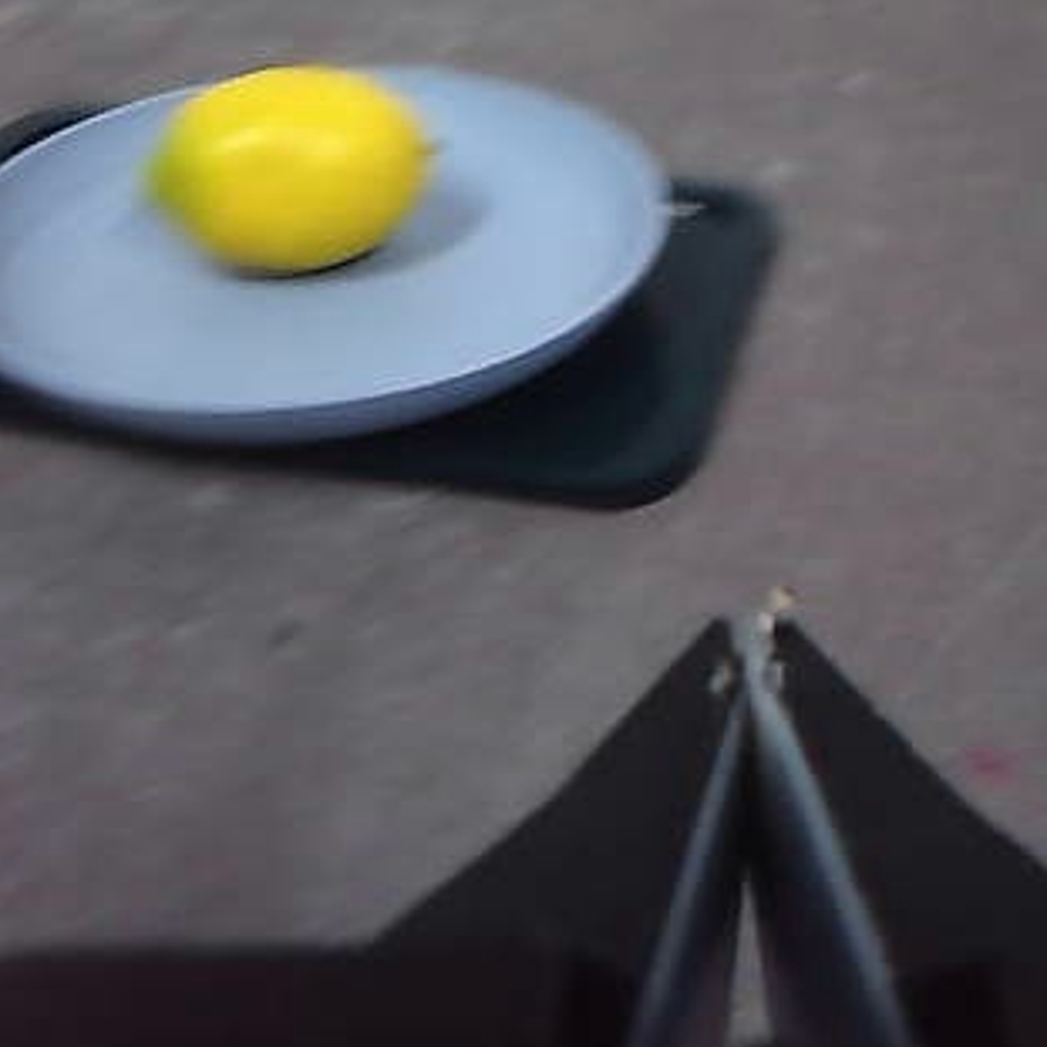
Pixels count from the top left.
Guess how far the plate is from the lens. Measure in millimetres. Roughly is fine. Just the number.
434
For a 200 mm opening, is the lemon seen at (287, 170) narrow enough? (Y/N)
Y
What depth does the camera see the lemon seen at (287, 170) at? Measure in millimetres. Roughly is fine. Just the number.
413
